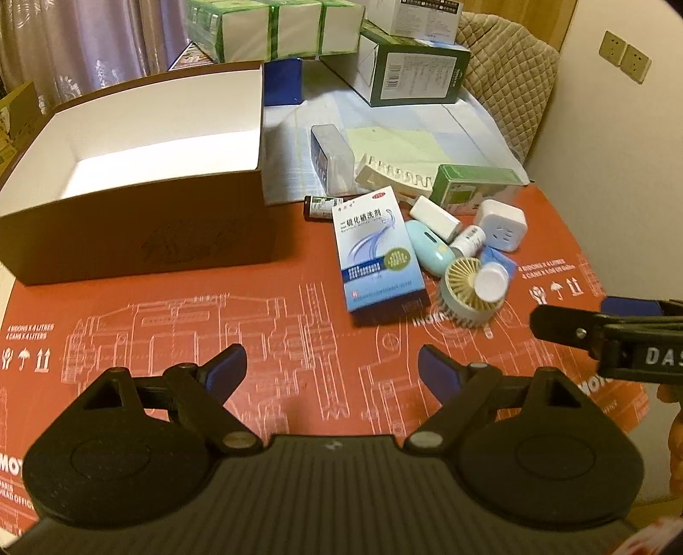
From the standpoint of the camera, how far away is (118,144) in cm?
38.8

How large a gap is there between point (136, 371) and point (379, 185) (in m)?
0.312

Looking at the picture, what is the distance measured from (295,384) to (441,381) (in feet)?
0.521

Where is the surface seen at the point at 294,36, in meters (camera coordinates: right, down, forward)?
(-0.061, -0.361, 0.390)

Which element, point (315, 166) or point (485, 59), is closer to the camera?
point (315, 166)

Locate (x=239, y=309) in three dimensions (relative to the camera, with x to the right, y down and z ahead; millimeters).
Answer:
(-87, 34, 282)

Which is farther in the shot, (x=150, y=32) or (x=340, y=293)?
(x=150, y=32)

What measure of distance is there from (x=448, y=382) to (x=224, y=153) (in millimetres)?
409

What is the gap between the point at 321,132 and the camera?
354 mm

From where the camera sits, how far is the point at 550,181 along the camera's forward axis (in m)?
0.840

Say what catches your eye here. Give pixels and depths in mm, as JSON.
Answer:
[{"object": "blue-white medicine carton", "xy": [378, 252], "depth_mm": 266}, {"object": "red desk", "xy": [192, 324], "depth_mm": 269}, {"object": "open brown box", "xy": [141, 230], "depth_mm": 240}, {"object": "round brush", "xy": [467, 296], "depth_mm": 266}, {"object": "white plug", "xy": [502, 224], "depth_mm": 322}]

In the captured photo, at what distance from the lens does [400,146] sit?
444 mm

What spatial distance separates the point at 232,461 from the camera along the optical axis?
0.174ft

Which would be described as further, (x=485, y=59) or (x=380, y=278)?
(x=485, y=59)

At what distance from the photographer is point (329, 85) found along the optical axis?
1.788ft

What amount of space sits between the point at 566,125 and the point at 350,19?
754 mm

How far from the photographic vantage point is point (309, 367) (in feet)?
0.840

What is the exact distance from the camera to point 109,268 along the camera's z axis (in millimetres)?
270
